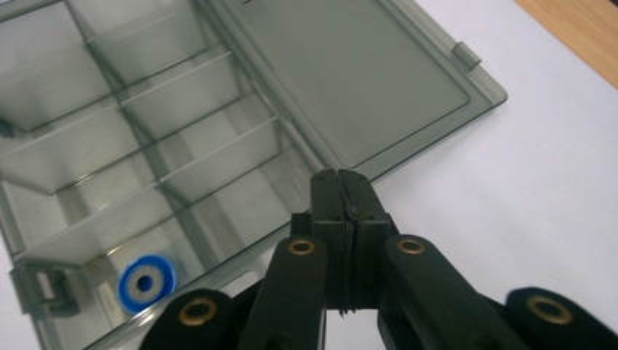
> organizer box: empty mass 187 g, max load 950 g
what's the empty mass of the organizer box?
The organizer box's empty mass is 187 g.
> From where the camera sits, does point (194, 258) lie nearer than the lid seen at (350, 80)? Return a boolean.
True
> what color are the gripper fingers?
The gripper fingers are black.
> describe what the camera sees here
A translucent plastic organizer box lies open, with its flat lid folded out to the side. One of its compartments near the bottom holds a small round part with a metallic center, and most of the others look empty. The gripper's closed jaws come in from the bottom of the view.
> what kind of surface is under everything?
Mostly a plain white surface
